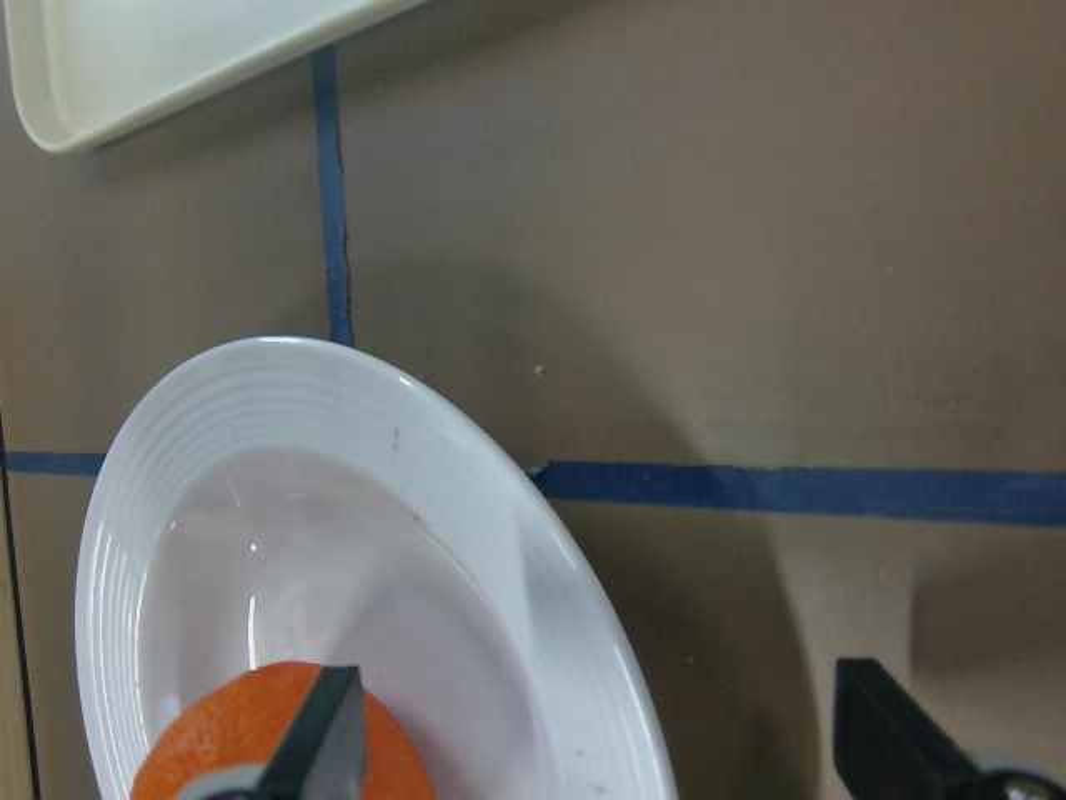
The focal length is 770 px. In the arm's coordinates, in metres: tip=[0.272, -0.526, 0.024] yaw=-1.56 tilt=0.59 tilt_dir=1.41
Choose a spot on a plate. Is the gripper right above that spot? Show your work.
Plate: pixel (297, 504)
Going straight down, the gripper lands at: (593, 679)
Error right in the picture ≈ -0.101 m
Error up in the picture ≈ 0.028 m
Picture right, in the arm's axes = (cos(yaw), sin(yaw)) = (cos(-1.56), sin(-1.56)) = (0.011, -1.000)
Picture up, in the arm's axes = (-sin(yaw), cos(yaw)) = (1.000, 0.011)
Move = error right * picture right + error up * picture up = -0.101 * (0.011, -1.000) + 0.028 * (1.000, 0.011) = (0.027, 0.101) m
Goal = tip + move = (0.272, -0.526) + (0.027, 0.101) = (0.299, -0.425) m
Distance to move = sqrt(0.027^2 + 0.101^2) = 0.105 m
Lined up (within 0.02 m)? 0.105 >= 0.02, so no
